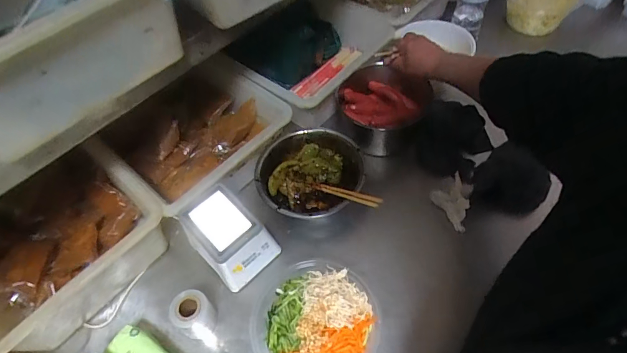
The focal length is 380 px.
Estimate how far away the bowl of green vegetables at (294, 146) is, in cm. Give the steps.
Endpoints: (254, 175), (365, 175)
Real span ~ 19.3 cm
Span in pixels = 365 - 254 = 111 px
Distance = focal length * real span / span in pixels = 380 * 19.3 / 111 = 66.1 cm
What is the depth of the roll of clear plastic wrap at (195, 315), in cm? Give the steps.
Endpoints: (192, 289), (192, 338)
Real span ~ 7.2 cm
Span in pixels = 338 - 289 = 49 px
Distance = focal length * real span / span in pixels = 380 * 7.2 / 49 = 55.8 cm
